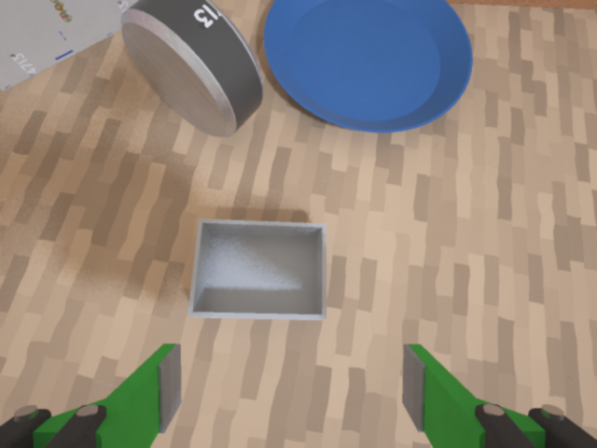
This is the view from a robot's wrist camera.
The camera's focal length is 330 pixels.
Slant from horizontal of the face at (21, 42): 90 degrees
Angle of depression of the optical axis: 72 degrees
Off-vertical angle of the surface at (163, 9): 86 degrees
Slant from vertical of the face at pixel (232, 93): 22 degrees
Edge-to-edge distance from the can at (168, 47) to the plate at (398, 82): 2.4 cm
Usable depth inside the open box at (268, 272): 2.4 cm
